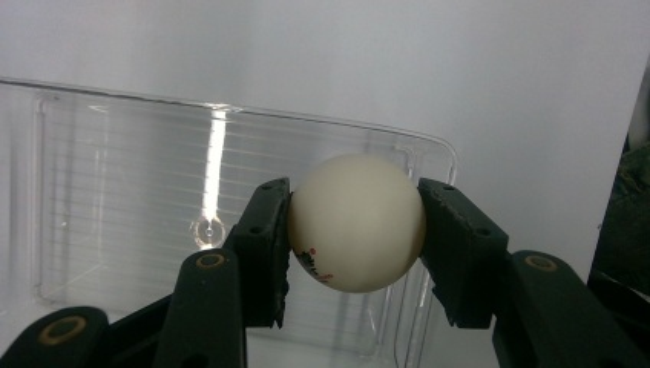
The breadth of the white ball located at (x=357, y=224) is about 34 mm.
